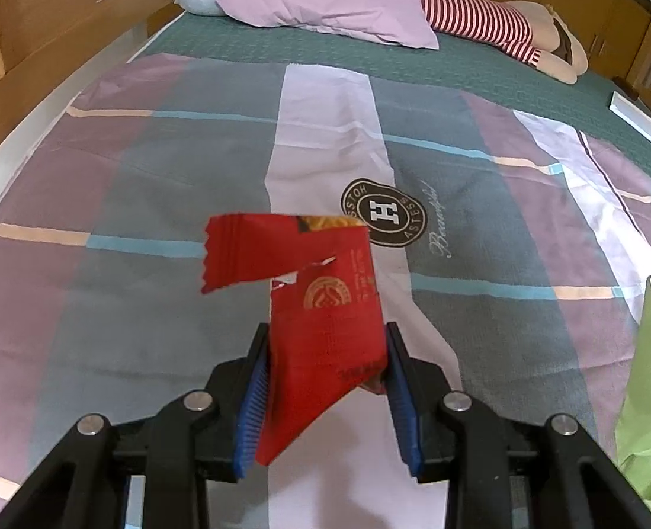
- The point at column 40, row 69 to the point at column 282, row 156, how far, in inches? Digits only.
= 14
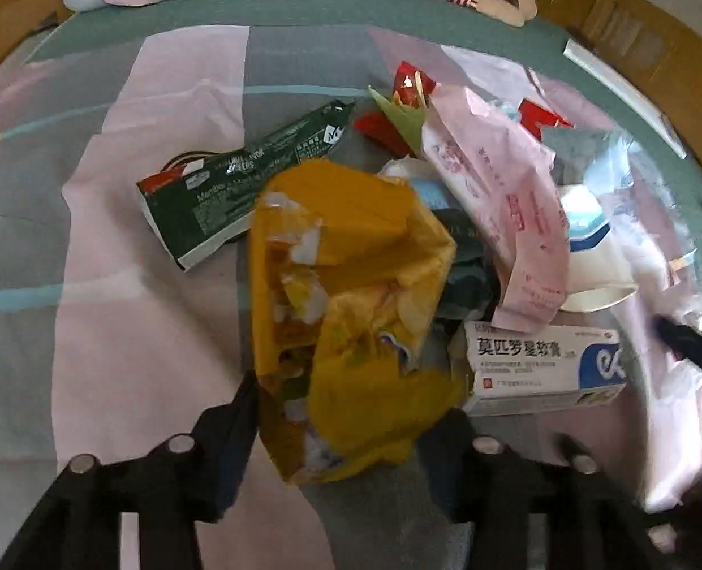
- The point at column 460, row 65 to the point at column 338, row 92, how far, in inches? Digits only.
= 9
